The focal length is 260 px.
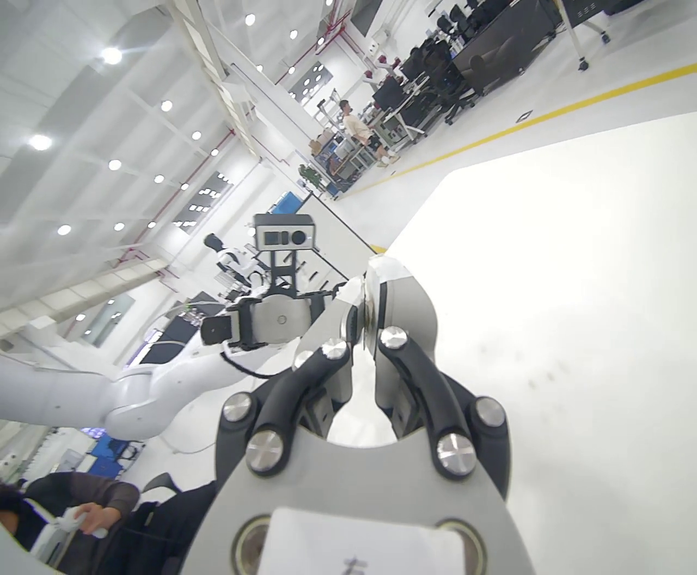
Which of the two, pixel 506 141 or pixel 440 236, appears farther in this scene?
pixel 506 141

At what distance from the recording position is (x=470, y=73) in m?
3.390

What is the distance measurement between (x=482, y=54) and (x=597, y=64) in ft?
5.866

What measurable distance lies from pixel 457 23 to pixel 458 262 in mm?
4572

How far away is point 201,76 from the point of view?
3.861m

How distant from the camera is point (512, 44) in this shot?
2.820 metres

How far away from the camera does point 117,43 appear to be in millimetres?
2432

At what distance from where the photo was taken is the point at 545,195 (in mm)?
365

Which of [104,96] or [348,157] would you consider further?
[348,157]

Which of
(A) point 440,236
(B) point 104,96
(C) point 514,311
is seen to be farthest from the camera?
(B) point 104,96

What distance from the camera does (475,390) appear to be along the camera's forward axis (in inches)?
10.55

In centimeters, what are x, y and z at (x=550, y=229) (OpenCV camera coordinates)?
(24.0, -5.7, 32.2)

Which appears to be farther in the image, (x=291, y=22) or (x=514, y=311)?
(x=291, y=22)

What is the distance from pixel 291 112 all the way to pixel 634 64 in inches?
178.32

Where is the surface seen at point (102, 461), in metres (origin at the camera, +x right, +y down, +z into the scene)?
(-3.771, 2.731, 3.366)

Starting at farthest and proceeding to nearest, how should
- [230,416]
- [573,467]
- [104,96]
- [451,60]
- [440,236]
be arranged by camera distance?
1. [451,60]
2. [104,96]
3. [440,236]
4. [573,467]
5. [230,416]

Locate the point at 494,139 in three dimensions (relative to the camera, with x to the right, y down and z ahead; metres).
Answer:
(1.221, -1.220, 2.311)

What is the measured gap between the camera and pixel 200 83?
3947mm

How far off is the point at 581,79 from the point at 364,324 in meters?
2.795

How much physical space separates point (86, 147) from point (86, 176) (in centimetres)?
47.2

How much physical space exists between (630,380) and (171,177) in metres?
6.530

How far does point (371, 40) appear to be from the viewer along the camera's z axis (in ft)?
16.777

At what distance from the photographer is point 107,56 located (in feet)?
7.965
